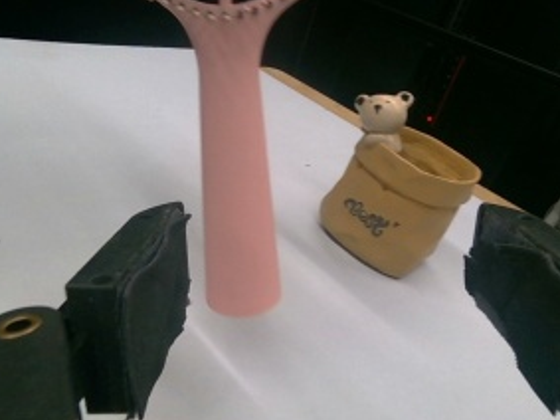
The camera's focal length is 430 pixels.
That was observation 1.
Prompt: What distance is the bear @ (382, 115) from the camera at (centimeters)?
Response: around 25.0 cm

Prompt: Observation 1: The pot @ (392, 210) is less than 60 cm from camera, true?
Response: yes

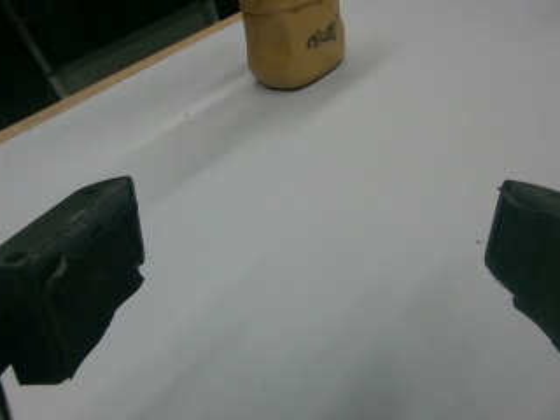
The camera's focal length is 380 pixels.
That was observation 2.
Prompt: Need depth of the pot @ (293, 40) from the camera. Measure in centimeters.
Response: around 28.2 cm

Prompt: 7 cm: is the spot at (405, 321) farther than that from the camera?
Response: yes

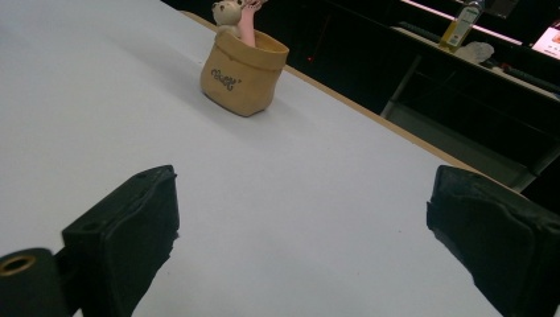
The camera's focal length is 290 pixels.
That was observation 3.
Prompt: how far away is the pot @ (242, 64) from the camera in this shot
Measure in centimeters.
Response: around 28.7 cm

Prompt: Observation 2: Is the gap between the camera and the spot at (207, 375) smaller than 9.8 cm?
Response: no

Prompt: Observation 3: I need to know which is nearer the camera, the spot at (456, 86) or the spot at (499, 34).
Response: the spot at (499, 34)

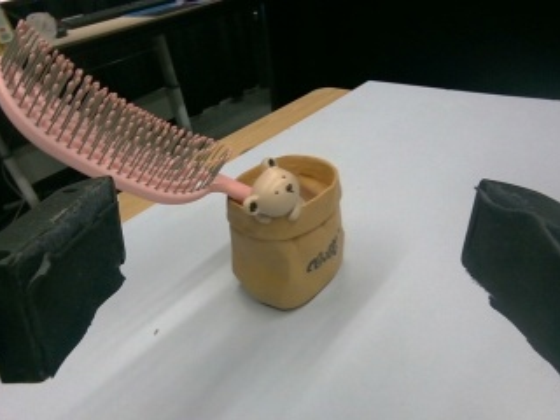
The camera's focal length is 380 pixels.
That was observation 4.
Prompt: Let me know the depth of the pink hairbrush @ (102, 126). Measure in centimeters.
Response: around 17.8 cm

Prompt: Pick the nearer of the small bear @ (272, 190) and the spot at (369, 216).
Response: the small bear @ (272, 190)

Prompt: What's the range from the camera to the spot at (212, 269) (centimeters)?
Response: around 30.6 cm

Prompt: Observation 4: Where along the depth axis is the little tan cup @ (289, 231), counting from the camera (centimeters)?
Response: around 22.6 cm

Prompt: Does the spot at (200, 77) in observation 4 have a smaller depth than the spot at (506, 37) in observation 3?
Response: no

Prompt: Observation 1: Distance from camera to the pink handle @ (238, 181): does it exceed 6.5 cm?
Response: yes

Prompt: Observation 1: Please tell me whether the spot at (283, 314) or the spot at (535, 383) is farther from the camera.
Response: the spot at (283, 314)

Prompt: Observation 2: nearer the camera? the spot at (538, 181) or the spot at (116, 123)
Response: the spot at (538, 181)

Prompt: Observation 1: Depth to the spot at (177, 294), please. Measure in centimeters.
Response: around 8.7 cm

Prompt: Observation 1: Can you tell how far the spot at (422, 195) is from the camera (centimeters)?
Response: around 24.8 cm

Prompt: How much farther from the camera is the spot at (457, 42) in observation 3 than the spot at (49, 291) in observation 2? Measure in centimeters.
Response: 105.1 cm

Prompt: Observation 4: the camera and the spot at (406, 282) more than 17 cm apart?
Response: yes

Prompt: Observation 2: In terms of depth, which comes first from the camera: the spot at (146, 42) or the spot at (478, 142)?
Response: the spot at (478, 142)

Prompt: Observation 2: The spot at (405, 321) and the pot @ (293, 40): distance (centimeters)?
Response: around 21.9 cm

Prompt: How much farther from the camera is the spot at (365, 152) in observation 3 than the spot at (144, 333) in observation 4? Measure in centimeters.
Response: 8.7 cm

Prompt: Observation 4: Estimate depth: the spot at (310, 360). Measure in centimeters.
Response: around 22.8 cm

